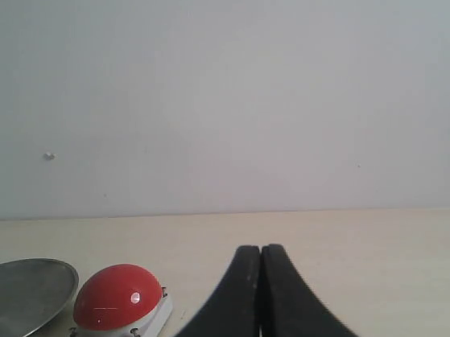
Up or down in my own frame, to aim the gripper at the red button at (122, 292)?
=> Down.
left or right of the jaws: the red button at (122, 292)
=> Left.
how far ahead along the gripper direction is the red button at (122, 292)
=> 9.3 in.
